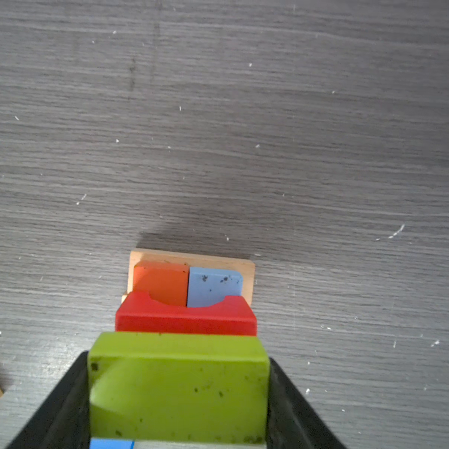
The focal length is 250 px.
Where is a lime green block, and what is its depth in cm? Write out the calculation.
Position in the image: (177, 387)
Endpoints: (89, 384), (267, 390)
Apparent size = √((267 − 89)² + (390 − 384)²) = 178 px
True size ≈ 5.7 cm
Depth = focal length × true size / apparent size = 250 × 5.7 / 178 = 8.0 cm
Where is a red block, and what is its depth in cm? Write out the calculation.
Position in the image: (143, 314)
Endpoints: (117, 310), (254, 316)
Apparent size = √((254 − 117)² + (316 − 310)²) = 137 px
True size ≈ 6.0 cm
Depth = focal length × true size / apparent size = 250 × 6.0 / 137 = 10.9 cm
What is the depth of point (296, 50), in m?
0.152
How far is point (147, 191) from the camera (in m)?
0.161
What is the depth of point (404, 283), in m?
0.157
